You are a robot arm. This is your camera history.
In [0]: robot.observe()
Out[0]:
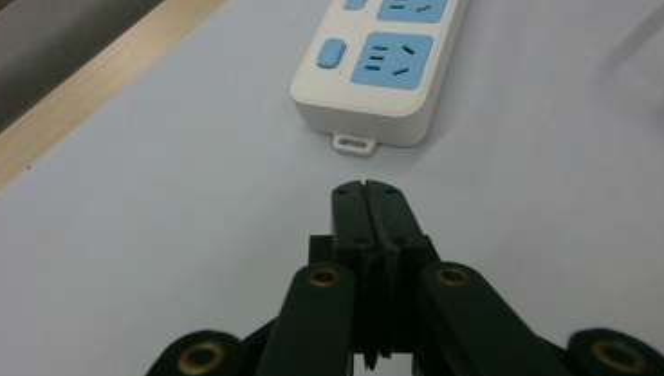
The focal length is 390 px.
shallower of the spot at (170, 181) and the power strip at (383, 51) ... The power strip at (383, 51)
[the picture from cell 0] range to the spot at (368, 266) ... 8.1 centimetres
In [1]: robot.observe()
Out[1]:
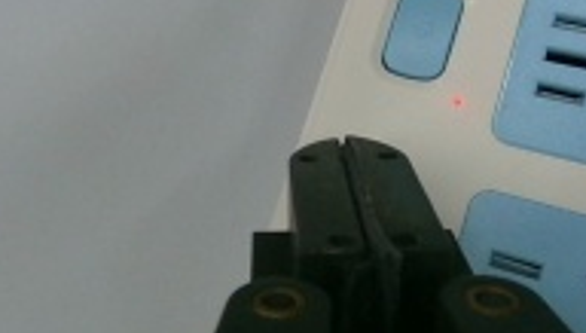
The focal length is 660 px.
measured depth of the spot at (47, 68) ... 17.1 centimetres
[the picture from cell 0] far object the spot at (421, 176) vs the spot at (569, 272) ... The spot at (421, 176)
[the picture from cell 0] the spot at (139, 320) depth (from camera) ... 20.2 centimetres
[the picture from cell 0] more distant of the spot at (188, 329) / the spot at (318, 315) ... The spot at (188, 329)
